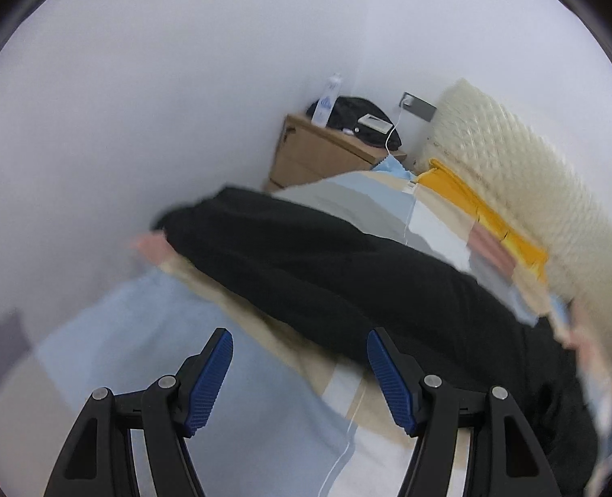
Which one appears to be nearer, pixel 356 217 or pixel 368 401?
pixel 368 401

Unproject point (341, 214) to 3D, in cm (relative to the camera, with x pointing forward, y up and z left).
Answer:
(42.3, 5.8, -6.0)

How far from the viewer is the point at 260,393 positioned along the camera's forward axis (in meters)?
0.172

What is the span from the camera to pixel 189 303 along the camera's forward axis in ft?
0.687

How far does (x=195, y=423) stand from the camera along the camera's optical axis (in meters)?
0.059

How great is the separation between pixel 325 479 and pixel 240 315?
0.547 feet

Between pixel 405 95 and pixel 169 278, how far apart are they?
3.968 feet

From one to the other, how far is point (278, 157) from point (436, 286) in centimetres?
87.8

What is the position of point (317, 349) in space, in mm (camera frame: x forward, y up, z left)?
(220, -95, -11)

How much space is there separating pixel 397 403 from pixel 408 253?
0.217 metres

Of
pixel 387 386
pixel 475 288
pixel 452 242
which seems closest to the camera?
pixel 387 386

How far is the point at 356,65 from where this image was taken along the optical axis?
0.951 metres

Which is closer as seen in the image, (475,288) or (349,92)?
(475,288)

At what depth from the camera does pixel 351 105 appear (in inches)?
39.79

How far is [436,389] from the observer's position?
0.064m

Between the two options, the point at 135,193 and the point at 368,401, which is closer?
the point at 368,401

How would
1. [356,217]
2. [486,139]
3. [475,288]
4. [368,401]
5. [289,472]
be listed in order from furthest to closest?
[486,139] → [356,217] → [475,288] → [368,401] → [289,472]

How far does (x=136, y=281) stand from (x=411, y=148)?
1186 millimetres

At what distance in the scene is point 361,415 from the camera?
18.1 cm

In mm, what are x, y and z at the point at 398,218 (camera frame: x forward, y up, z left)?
(498, 66, -194)

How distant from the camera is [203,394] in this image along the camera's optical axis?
7.1 cm

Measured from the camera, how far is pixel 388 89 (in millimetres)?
980

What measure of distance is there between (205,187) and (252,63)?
453 mm
